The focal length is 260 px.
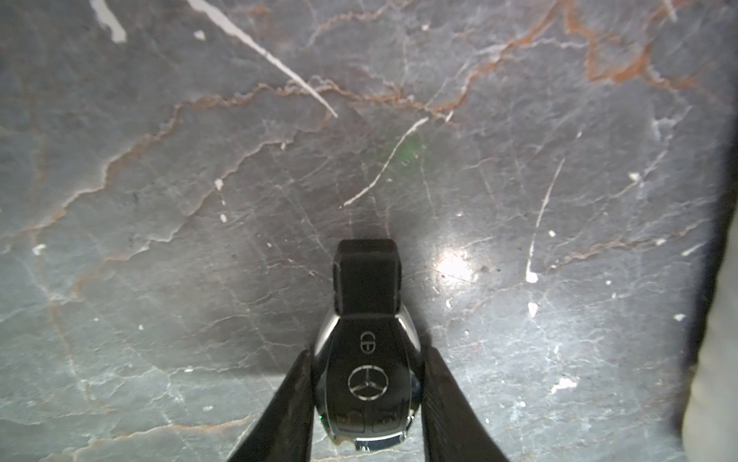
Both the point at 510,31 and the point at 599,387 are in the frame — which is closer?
the point at 510,31

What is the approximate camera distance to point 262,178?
0.07m

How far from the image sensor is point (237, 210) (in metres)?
0.08

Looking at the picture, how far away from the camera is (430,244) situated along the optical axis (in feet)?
0.26

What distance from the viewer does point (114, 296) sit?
8.5 centimetres

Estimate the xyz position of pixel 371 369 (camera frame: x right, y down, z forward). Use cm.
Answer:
(0.1, 4.1, 7.7)

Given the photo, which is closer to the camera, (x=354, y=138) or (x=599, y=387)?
(x=354, y=138)

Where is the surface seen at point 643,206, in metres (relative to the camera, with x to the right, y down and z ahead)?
(0.083, -0.004, 0.077)

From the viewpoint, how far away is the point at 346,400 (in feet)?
0.26

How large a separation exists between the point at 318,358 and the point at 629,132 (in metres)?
0.11

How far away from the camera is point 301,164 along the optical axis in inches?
2.84

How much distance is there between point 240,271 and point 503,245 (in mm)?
84

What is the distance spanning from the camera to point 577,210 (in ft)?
0.25

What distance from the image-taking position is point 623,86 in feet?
0.22

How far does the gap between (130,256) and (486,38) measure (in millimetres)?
117

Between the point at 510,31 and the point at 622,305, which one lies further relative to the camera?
the point at 622,305

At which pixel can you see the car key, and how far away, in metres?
[366, 384], 0.077 metres

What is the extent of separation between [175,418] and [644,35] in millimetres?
189

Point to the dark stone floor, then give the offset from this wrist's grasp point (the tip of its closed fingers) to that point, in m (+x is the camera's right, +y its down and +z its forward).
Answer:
(200, 200), offset (-0.049, -0.056, -0.020)
